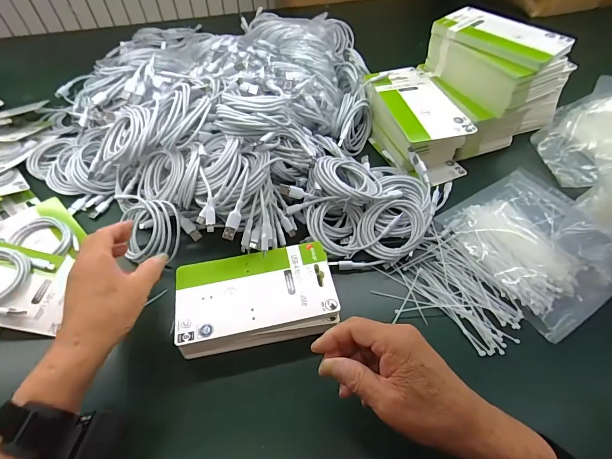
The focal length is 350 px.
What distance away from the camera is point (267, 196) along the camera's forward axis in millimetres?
439

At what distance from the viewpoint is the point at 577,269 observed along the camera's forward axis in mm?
440

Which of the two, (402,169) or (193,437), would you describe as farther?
(402,169)

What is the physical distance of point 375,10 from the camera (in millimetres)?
1089

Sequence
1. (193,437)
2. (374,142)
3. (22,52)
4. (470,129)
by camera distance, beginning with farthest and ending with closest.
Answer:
1. (22,52)
2. (374,142)
3. (470,129)
4. (193,437)

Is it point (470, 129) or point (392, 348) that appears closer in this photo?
point (392, 348)

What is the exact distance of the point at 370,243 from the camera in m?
0.471

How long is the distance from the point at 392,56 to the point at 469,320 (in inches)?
39.71

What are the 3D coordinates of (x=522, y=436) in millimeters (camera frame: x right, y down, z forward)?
(159, 152, 261)

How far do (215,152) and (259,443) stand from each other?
332mm

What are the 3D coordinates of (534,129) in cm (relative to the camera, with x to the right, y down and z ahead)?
(40.5, -17.8, 62.9)

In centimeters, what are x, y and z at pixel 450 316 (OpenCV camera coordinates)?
(17.2, 10.4, 42.1)

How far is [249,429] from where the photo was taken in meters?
0.351

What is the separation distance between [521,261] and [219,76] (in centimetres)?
47.8

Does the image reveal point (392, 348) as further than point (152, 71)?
No

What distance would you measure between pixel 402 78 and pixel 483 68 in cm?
12.5

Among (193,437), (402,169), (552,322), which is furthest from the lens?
(402,169)

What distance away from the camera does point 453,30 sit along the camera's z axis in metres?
0.544

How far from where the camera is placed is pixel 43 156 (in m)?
0.617

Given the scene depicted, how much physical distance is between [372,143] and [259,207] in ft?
0.974

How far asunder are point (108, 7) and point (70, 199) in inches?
49.42

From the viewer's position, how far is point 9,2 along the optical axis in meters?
1.330

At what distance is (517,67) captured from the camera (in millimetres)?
490
